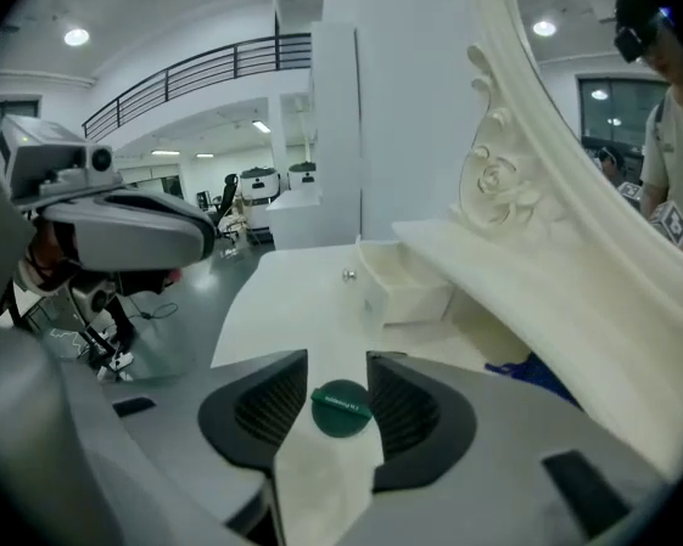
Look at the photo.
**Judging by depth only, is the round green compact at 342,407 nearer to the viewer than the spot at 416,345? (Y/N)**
Y

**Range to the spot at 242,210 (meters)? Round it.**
2.35

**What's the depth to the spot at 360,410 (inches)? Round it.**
5

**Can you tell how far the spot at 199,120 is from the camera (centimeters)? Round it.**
235

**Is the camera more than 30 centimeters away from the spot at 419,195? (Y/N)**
Y

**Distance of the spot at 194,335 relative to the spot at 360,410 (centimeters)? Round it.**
168

